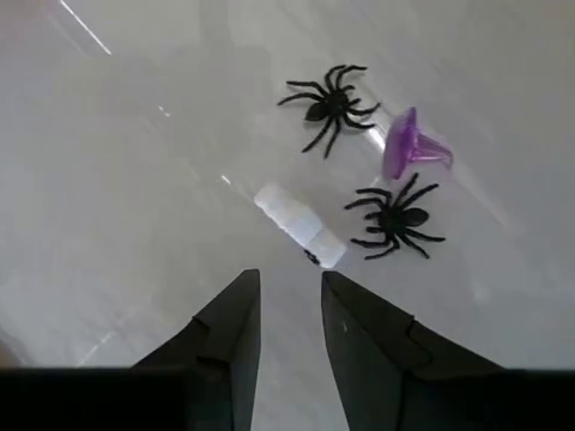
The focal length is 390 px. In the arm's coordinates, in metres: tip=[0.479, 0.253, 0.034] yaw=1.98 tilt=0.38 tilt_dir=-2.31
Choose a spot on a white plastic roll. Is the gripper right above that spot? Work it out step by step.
White plastic roll: at (298, 224)
Where the gripper would land: (299, 273)
Error right in the picture ~ 0.000 m
Error up in the picture ~ 0.017 m
Picture right, in the arm's axes = (cos(yaw), sin(yaw)) = (cos(1.98), sin(1.98)) = (-0.398, 0.917)
Picture up, in the arm's axes = (-sin(yaw), cos(yaw)) = (-0.917, -0.398)
Move = error right * picture right + error up * picture up = 0.000 * (-0.398, 0.917) + 0.017 * (-0.917, -0.398) = (-0.016, -0.007) m
Goal = tip + move = (0.479, 0.253) + (-0.016, -0.007) = (0.463, 0.246) m
Distance to move = sqrt((-0.016)**2 + (-0.007)**2) = 0.017 m
Lined up (within 0.02 m)? 0.017 < 0.02, so yes
